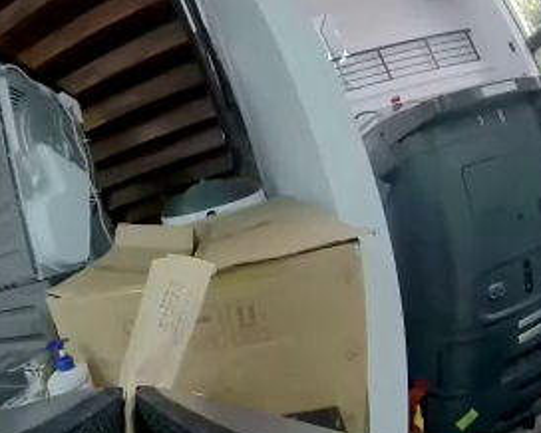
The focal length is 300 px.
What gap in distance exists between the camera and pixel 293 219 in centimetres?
60.9

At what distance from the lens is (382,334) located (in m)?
0.642

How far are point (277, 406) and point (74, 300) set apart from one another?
36.5 centimetres

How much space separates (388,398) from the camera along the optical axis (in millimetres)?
641

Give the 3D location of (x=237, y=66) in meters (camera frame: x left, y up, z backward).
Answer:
(0.122, 0.749, -1.463)

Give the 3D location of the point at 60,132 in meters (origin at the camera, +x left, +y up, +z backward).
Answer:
(0.778, 0.354, -0.949)

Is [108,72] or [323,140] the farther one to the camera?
[108,72]

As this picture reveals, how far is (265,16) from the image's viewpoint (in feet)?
2.127

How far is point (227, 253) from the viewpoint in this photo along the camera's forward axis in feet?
1.542

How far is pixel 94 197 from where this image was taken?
102.1cm

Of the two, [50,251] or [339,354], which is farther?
[50,251]

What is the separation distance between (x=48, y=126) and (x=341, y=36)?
589.7 centimetres

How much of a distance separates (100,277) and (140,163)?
5.511ft

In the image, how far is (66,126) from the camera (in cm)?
100.5

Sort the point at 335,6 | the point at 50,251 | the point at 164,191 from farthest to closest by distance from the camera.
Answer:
the point at 335,6
the point at 164,191
the point at 50,251

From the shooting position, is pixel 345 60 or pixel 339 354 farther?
pixel 345 60

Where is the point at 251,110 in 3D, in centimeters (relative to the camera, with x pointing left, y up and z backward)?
(7.9, 56.8, -162.4)

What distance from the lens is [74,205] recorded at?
2.845 ft

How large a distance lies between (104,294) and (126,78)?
1.656 meters

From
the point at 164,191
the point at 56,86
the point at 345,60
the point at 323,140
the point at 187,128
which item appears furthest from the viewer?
the point at 345,60

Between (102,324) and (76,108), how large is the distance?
1164 mm

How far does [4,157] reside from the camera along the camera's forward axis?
64.4 centimetres
